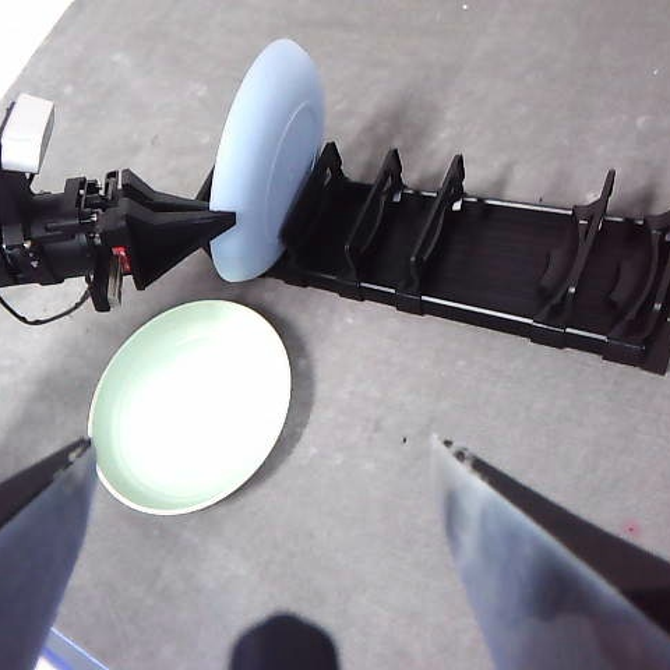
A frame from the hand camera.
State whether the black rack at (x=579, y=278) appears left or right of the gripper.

right

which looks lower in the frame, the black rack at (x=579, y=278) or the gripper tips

the gripper tips

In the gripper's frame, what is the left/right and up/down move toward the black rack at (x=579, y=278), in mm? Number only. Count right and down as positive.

214, 52

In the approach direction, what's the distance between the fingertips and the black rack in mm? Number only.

311

